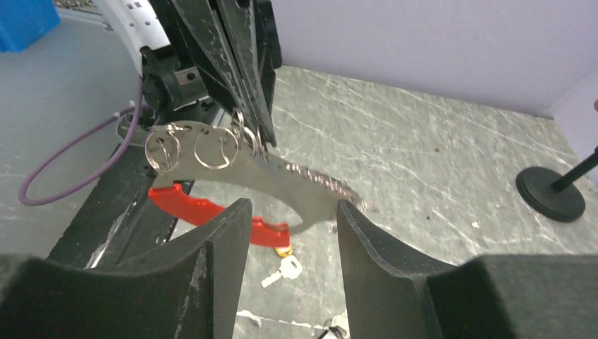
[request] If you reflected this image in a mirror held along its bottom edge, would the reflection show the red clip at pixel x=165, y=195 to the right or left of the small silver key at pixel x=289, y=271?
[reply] Left.
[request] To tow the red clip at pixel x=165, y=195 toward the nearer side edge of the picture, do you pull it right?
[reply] No.
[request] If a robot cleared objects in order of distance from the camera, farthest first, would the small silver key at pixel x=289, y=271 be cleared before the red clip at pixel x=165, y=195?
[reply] Yes.
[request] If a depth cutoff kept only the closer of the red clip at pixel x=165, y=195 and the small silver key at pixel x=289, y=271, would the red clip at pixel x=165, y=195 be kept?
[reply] Yes.
